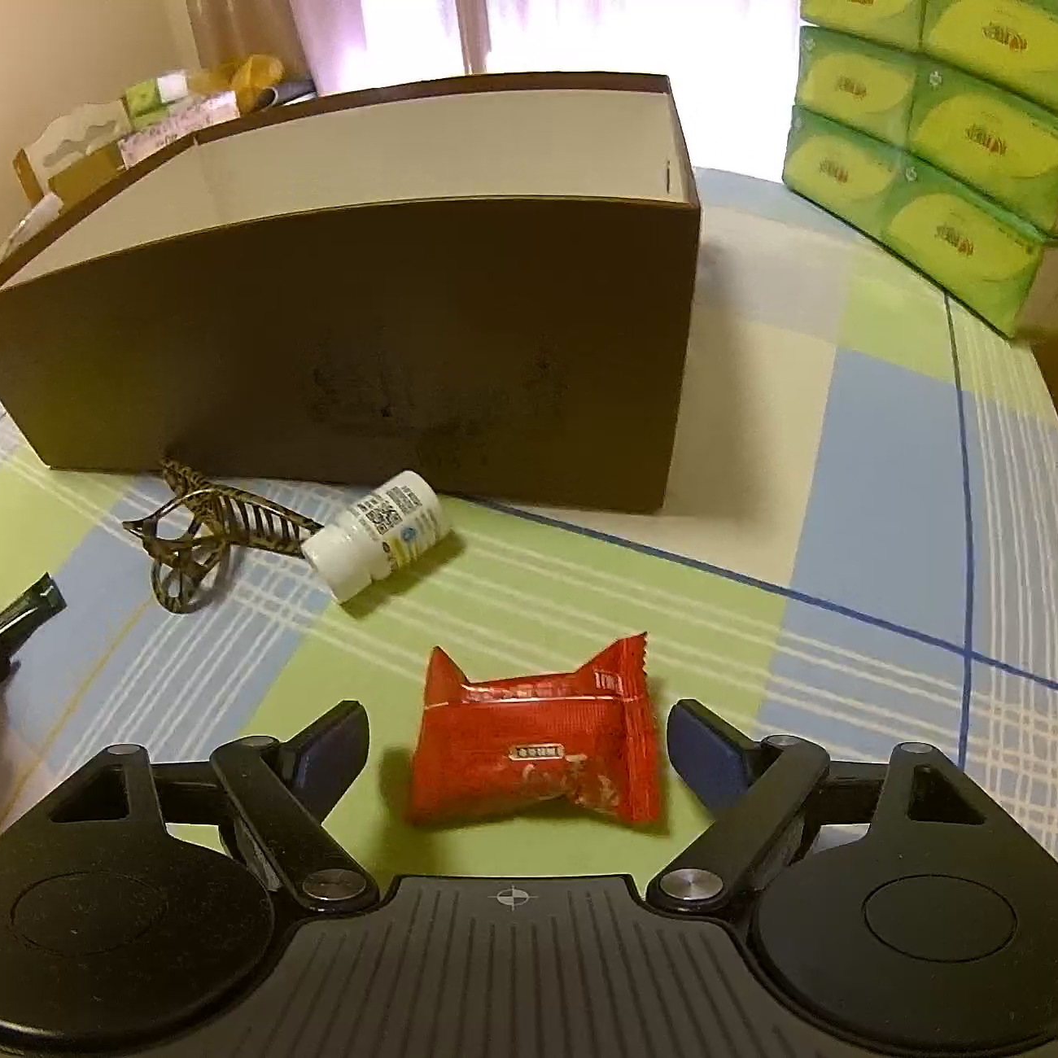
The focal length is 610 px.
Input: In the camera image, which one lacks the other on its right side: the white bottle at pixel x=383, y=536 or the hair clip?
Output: The white bottle.
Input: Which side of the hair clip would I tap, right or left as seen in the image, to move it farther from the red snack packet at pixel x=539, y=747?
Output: Right.
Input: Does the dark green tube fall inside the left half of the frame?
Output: Yes.
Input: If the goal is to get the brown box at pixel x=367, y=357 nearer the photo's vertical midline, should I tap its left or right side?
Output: Left.
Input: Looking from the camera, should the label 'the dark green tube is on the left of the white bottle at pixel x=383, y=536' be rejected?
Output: No.
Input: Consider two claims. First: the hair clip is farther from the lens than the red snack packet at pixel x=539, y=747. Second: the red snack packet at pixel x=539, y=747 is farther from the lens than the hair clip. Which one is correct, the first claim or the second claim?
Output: The first claim.
